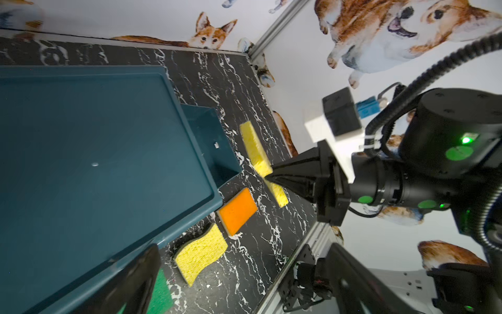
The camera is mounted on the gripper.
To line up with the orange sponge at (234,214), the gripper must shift left.
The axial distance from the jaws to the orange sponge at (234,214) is 0.284 m.
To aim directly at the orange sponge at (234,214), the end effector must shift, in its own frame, down.
